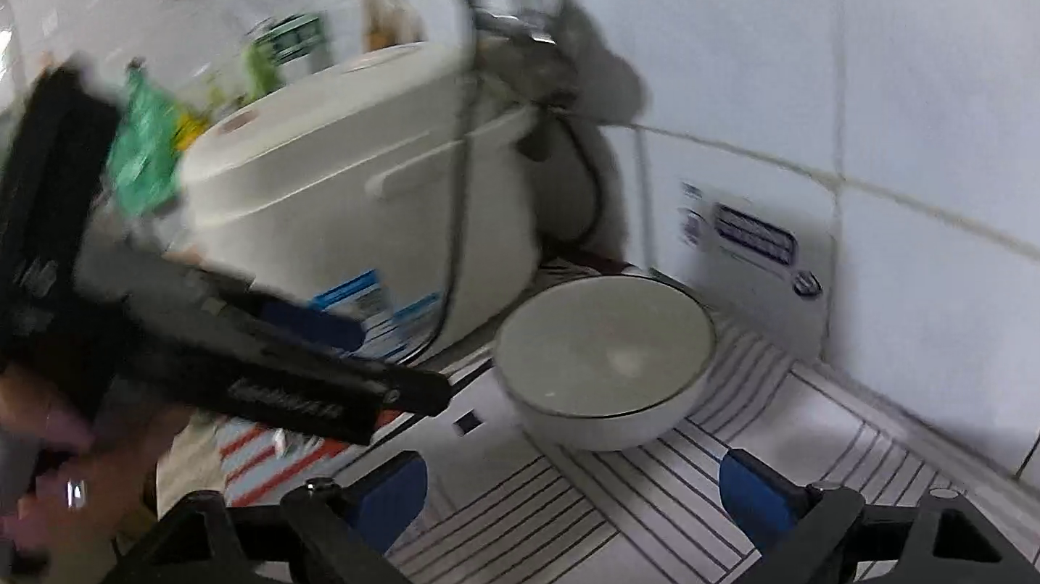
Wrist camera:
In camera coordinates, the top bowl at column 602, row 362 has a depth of 30.7 cm.
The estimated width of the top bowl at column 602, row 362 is 11.3 cm.
